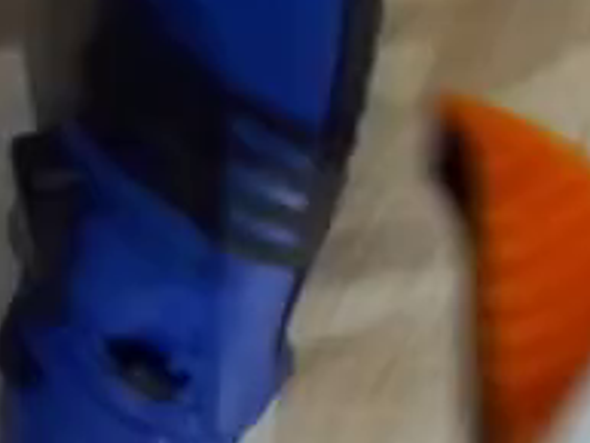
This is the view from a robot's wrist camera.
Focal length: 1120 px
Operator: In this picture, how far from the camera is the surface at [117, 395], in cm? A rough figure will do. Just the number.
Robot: 20
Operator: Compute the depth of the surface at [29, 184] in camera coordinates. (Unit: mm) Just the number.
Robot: 192
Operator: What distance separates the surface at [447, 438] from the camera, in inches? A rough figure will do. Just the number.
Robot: 12
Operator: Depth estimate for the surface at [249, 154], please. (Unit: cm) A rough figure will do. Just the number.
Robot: 18
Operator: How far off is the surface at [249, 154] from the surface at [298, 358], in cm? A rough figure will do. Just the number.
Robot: 9
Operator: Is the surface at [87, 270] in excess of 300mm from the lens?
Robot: Nope
